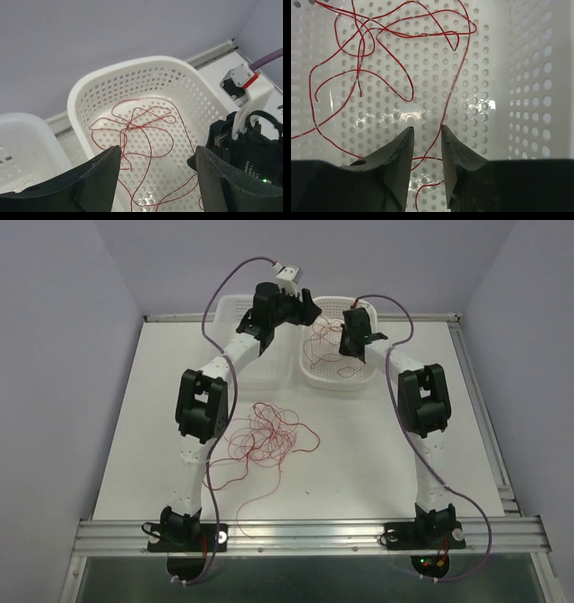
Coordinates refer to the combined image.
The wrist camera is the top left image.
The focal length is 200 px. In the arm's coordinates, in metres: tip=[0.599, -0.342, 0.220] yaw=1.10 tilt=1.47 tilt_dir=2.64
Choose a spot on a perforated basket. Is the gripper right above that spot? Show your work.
Perforated basket: pixel (144, 62)
Going straight down, the gripper lands at: (125, 205)
Gap right in the image ≈ -0.002 m
Gap up in the image ≈ 0.216 m
Image right, in the arm's axes = (cos(yaw), sin(yaw)) = (cos(1.10), sin(1.10)) = (0.454, 0.891)
Image up, in the arm's axes = (-sin(yaw), cos(yaw)) = (-0.891, 0.454)
Move = gap right × image right + gap up × image up = -0.002 × (0.454, 0.891) + 0.216 × (-0.891, 0.454) = (-0.193, 0.096) m
New position = tip + move = (0.599, -0.342) + (-0.193, 0.096) = (0.406, -0.246) m
Distance to move = √((-0.193)² + 0.096²) = 0.216 m
Lined up (within 0.02 m)? 0.216 ≥ 0.02, so no
